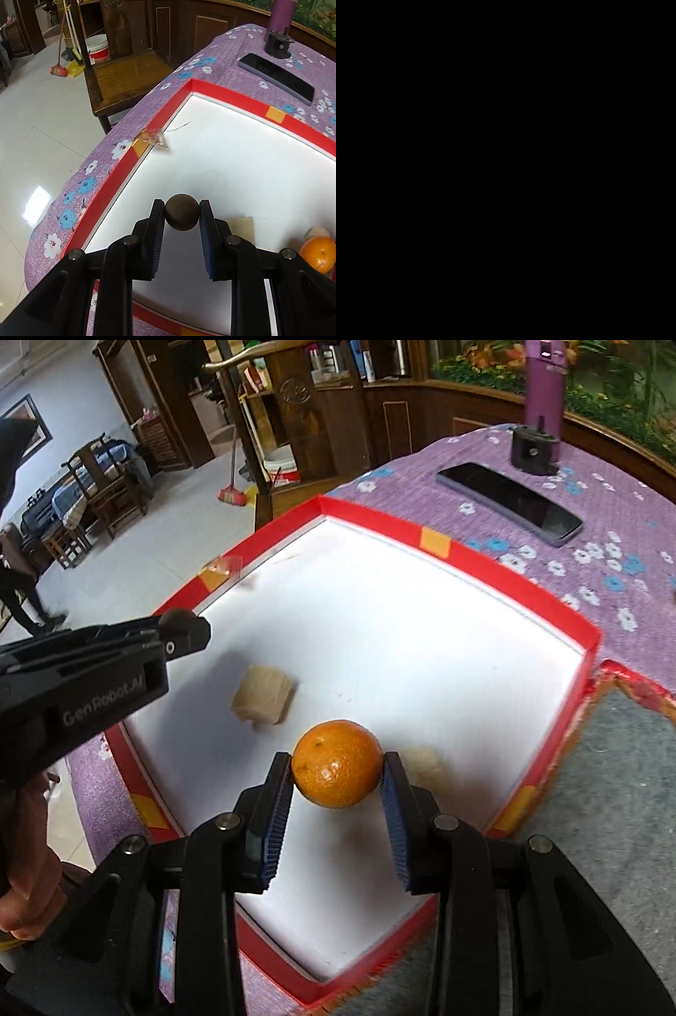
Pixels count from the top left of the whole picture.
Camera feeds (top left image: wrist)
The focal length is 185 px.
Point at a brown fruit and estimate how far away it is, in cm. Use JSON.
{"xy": [182, 216], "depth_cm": 10.8}
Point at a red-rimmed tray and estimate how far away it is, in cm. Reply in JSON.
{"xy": [247, 107], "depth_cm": 23.2}
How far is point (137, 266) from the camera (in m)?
0.07
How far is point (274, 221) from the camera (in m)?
0.16
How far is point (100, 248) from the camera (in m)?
0.14
